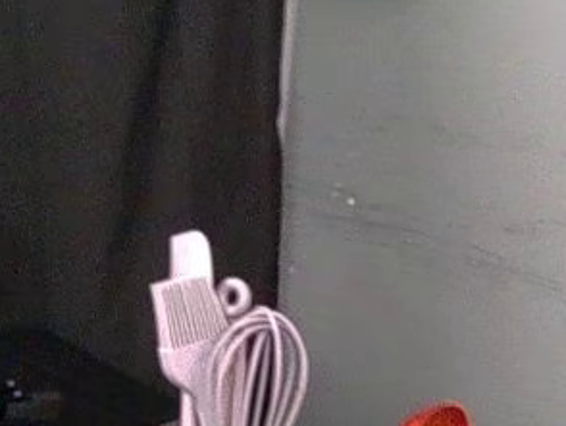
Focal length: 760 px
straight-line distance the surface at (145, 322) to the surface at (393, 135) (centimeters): 40.6
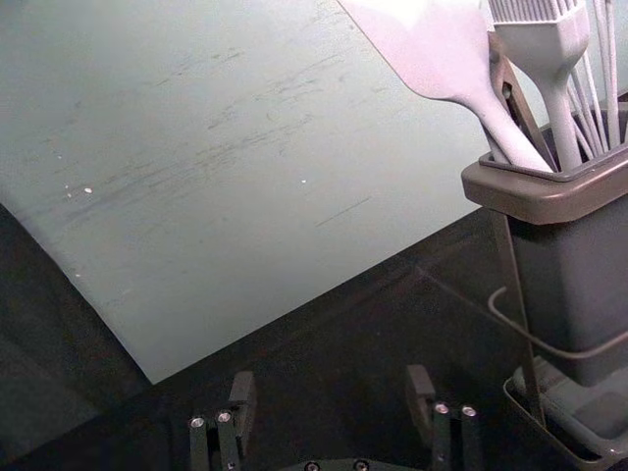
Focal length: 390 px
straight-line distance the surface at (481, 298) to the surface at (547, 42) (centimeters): 25.1
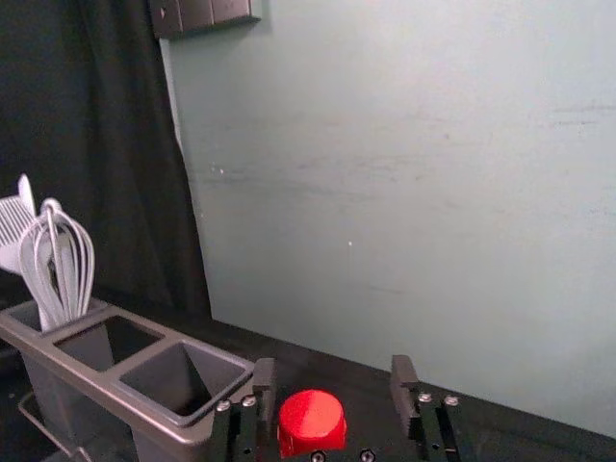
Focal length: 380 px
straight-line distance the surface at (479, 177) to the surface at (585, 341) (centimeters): 31.6
